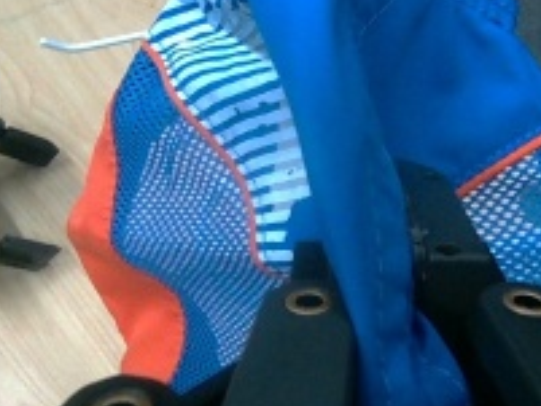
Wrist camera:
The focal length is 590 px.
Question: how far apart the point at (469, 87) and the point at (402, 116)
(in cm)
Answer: ~1.7 cm.

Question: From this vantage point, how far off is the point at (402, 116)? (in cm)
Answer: ~11.8 cm.

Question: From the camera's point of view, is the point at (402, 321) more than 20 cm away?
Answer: No.

